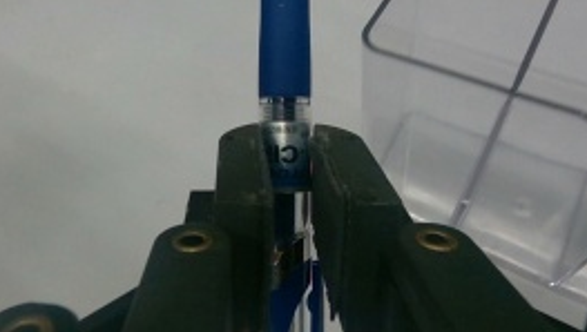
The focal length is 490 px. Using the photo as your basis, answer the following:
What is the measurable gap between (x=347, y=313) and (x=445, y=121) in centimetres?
8.8

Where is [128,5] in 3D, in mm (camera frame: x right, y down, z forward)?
(-112, -109, 314)

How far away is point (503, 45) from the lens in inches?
7.17

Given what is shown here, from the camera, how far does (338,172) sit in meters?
0.080

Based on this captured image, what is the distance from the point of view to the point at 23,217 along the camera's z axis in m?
0.236

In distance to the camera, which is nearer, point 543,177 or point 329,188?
point 329,188

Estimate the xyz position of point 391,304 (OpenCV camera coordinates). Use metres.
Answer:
(0.014, 0.020, 0.073)

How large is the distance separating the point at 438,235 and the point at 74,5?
326 millimetres

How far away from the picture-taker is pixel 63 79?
28.4 centimetres

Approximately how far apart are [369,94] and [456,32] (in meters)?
0.054

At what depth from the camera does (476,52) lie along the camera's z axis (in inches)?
7.48

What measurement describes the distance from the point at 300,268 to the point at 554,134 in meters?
0.081

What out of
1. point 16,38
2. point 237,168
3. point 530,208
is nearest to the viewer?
point 237,168

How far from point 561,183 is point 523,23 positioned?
6.0 cm

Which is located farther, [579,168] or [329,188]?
[579,168]

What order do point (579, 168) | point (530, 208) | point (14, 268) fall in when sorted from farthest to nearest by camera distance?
1. point (14, 268)
2. point (530, 208)
3. point (579, 168)

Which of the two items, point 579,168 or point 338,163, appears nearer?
point 338,163

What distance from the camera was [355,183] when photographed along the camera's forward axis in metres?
0.077

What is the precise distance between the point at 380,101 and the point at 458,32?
0.175ft

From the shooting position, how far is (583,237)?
16.0 cm

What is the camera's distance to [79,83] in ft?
0.922

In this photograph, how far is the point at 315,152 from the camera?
3.45 inches

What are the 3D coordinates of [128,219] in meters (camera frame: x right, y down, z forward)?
(-0.080, 0.026, 0.231)
